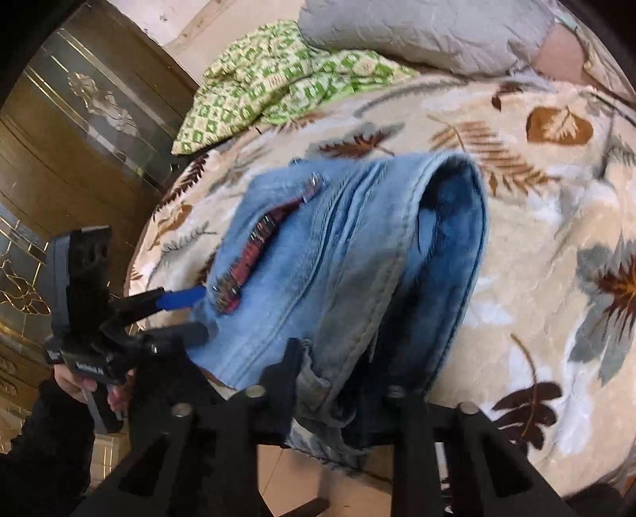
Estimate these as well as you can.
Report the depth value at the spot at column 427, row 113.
~10.5 inches
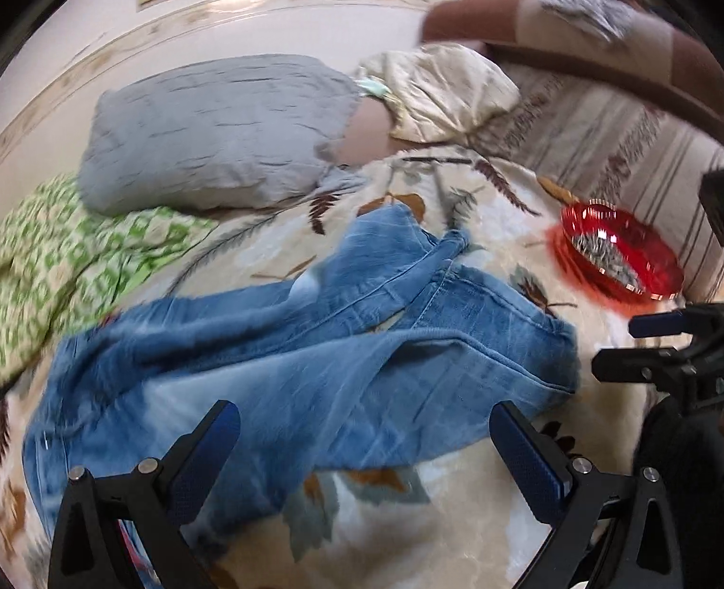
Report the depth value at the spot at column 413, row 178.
~20.3 inches
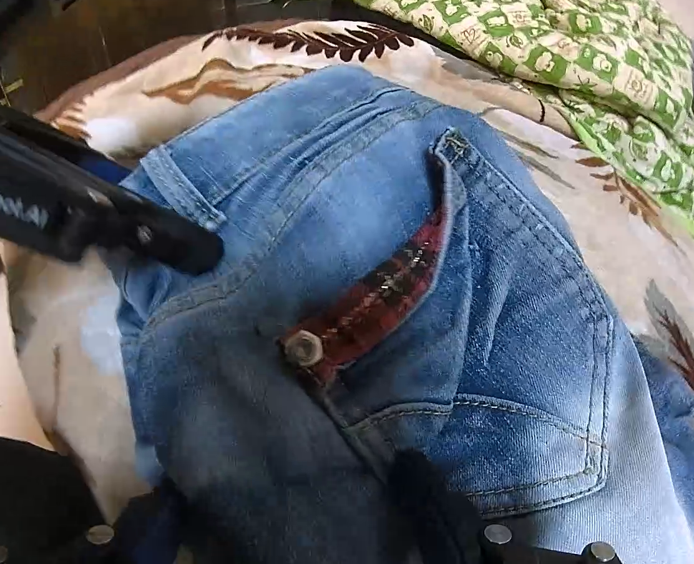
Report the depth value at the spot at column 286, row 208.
~5.1 inches
